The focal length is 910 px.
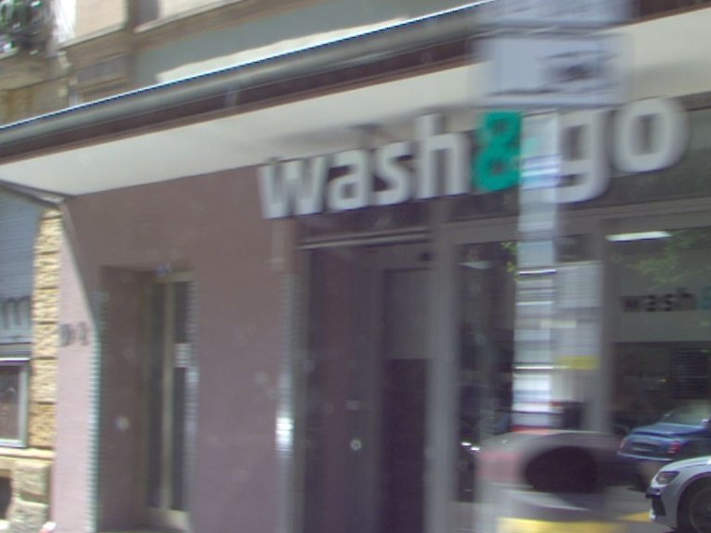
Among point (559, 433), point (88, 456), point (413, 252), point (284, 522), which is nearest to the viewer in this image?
point (559, 433)

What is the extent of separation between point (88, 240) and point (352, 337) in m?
2.56

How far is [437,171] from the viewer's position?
531 centimetres

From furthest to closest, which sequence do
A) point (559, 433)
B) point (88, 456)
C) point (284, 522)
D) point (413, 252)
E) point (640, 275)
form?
point (640, 275) > point (88, 456) > point (284, 522) > point (413, 252) > point (559, 433)

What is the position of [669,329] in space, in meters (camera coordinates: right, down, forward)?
(3.49, 0.67, 9.88)

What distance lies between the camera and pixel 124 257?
305 inches

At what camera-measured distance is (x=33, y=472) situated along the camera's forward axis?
27.2 feet

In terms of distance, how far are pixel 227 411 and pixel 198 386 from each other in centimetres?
35

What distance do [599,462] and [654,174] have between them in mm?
2354

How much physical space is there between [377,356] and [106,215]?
2.63 meters

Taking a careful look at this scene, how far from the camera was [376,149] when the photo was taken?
5568 millimetres

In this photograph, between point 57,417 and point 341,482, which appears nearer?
point 341,482

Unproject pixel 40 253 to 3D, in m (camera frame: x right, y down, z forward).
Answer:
(-2.91, -0.11, 8.60)

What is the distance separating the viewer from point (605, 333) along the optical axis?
10.3 metres

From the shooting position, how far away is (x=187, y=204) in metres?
7.34

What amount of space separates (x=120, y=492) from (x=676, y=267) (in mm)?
6254

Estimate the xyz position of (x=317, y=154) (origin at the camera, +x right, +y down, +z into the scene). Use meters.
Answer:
(-0.23, -0.67, 5.88)

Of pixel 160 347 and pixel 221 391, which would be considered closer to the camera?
pixel 221 391

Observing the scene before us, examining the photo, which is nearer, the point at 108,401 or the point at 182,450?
the point at 182,450

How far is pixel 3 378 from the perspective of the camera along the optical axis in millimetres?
9000

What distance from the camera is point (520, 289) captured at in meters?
5.89

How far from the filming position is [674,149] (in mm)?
5988

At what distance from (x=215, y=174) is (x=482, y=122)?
4.60 m
